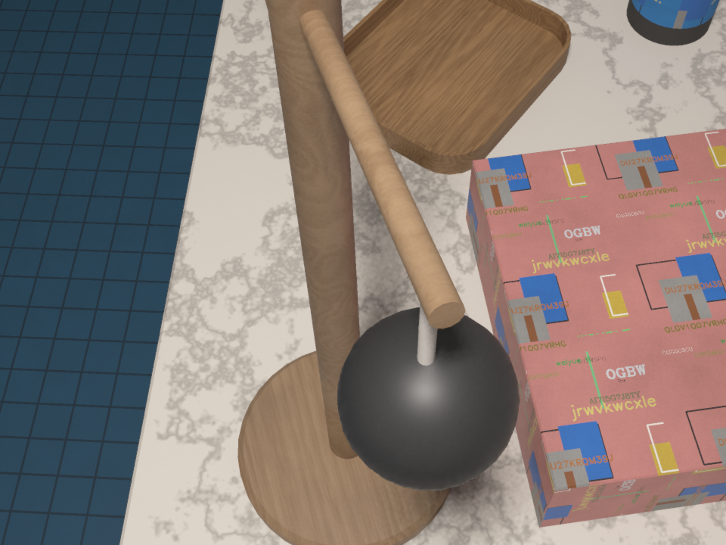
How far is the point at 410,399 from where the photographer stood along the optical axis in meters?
0.193

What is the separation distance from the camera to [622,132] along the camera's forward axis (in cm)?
58.4

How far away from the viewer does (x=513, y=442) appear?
48.3 centimetres

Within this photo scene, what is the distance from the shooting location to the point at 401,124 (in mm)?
588

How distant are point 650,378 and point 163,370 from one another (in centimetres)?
24.5

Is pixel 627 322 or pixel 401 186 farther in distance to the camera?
pixel 627 322

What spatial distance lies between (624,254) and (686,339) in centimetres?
5.2

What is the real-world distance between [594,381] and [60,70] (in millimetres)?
1246

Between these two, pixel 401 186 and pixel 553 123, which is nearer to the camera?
pixel 401 186

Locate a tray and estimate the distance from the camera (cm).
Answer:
[454,73], 60.9 cm

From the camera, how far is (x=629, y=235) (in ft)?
1.578

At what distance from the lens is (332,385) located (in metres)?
0.396

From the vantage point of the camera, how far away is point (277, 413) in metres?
0.479

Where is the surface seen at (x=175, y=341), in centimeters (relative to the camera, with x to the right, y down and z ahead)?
(-10.0, 3.7, 51.7)

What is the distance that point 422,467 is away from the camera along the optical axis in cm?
19.7

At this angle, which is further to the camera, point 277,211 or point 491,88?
point 491,88

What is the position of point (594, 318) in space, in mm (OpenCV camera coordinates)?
(109, 22, 457)

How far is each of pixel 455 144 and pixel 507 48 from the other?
8.6cm
